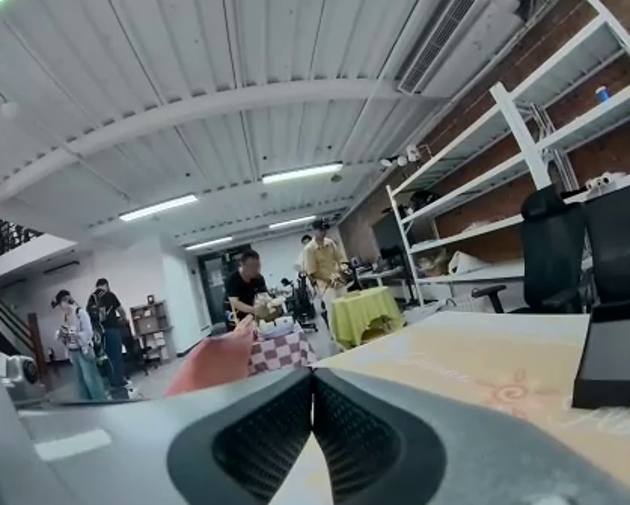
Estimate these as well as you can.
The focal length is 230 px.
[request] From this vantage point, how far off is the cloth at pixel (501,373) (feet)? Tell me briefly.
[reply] 0.8 feet or so.
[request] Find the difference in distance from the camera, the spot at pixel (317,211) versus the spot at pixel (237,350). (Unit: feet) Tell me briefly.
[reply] Close to 14.9 feet.
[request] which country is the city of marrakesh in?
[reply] marrakesh is in morocco.
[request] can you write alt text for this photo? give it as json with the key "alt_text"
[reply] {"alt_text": "wide-angle view from a gripper in a workshop-like room, with people standing around cloth-covered tables and tall white shelves on the right"}
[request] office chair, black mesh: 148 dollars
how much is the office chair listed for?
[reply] the office chair is listed at 148 dollars.
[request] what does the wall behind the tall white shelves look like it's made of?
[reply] it looks like it's made of reddish-brown brick.
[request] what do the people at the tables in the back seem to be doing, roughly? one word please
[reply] working
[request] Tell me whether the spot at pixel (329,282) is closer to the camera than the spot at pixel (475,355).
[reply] No
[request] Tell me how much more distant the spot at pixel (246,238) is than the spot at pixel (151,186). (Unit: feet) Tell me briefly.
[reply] Something like 7.4 feet.
